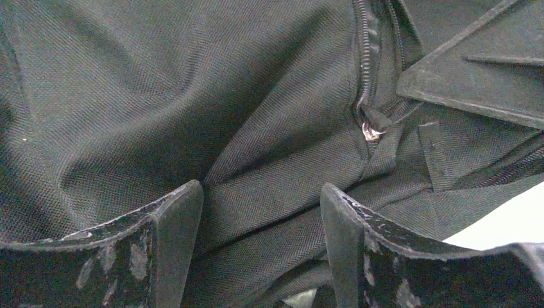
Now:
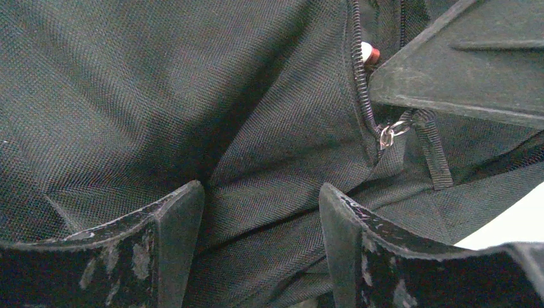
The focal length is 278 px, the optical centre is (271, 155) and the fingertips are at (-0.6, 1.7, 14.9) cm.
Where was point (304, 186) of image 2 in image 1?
[303, 185]
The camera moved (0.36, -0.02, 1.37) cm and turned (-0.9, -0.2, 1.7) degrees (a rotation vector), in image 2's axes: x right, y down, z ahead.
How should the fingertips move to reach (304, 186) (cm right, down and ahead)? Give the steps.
In image 1: (303, 185)
Lens distortion: small
With the camera's turn undone = (303, 185) rotated by (0.9, 0.2, -1.7) degrees = (305, 180)
Shift in y = 180 - 186 = -6 px, too small to triangulate
Depth by eye ≈ 13.8 cm
Right of the camera = (x - centre x) · depth / focal length = (304 - 271) · 13.8 / 278 = 1.6 cm
Down from the camera = (y - centre y) · depth / focal length = (186 - 155) · 13.8 / 278 = 1.5 cm
Offset = (right, down, depth) - fingertips = (1.6, 1.5, 13.8) - (-0.6, 1.7, 14.9) = (2.2, -0.2, -1.1) cm
Between the fingers? maybe
